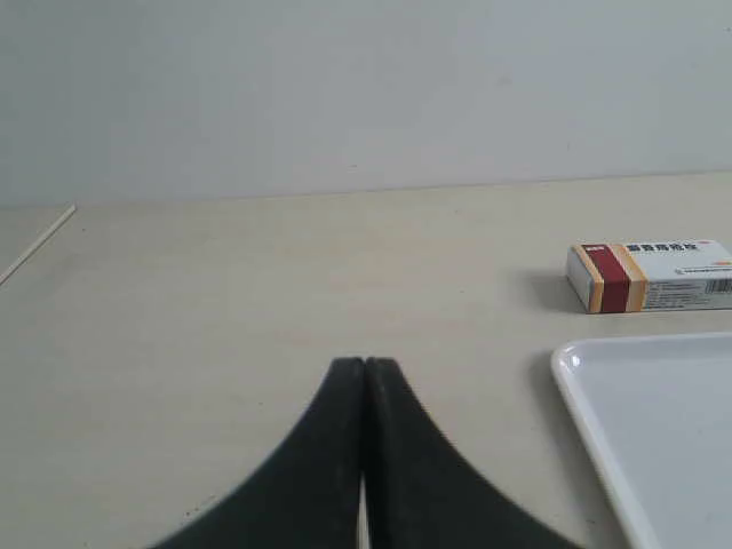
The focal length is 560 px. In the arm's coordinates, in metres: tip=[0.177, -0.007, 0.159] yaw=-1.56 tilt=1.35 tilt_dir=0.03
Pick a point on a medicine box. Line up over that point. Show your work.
Medicine box: pixel (652, 276)
Spot straight below the gripper: below the picture
Offset right in the picture: about 0.207 m
Offset up in the picture: about 0.273 m
Picture right, in the arm's axes = (cos(yaw), sin(yaw)) = (cos(-1.56), sin(-1.56)) = (0.011, -1.000)
Picture up, in the arm's axes = (-sin(yaw), cos(yaw)) = (1.000, 0.011)
Move = offset right * picture right + offset up * picture up = 0.207 * (0.011, -1.000) + 0.273 * (1.000, 0.011) = (0.275, -0.204) m
Target = tip + move = (0.177, -0.007) + (0.275, -0.204) = (0.452, -0.211) m
Distance to move = sqrt(0.275^2 + (-0.204)^2) = 0.342 m
Lined up to begin with (within 0.02 m)? 0.342 >= 0.02, so no
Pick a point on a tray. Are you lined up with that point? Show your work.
Tray: pixel (595, 424)
Spot straight below the gripper: below the picture
Offset right in the picture: about 0.127 m
Offset up in the picture: about 0.153 m
Picture right, in the arm's axes = (cos(yaw), sin(yaw)) = (cos(-1.56), sin(-1.56)) = (0.011, -1.000)
Picture up, in the arm's axes = (-sin(yaw), cos(yaw)) = (1.000, 0.011)
Move = offset right * picture right + offset up * picture up = 0.127 * (0.011, -1.000) + 0.153 * (1.000, 0.011) = (0.154, -0.125) m
Target = tip + move = (0.177, -0.007) + (0.154, -0.125) = (0.331, -0.132) m
Distance to move = sqrt(0.154^2 + (-0.125)^2) = 0.198 m
Lined up (within 0.02 m)? 0.198 >= 0.02, so no
